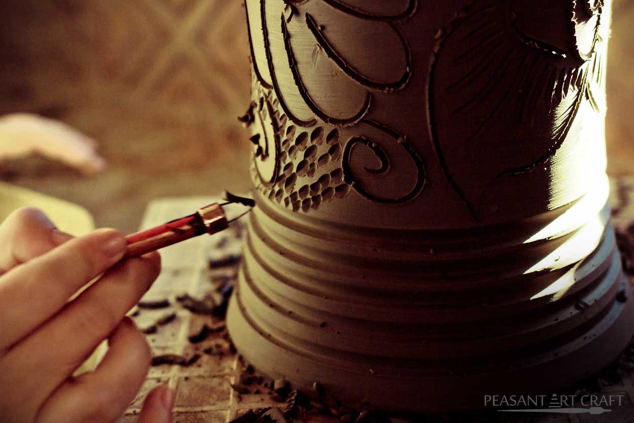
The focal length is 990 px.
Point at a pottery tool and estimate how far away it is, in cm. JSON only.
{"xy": [189, 226], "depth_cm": 42.9}
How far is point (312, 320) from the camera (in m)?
0.470
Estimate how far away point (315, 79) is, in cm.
43.7
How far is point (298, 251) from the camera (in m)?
0.473
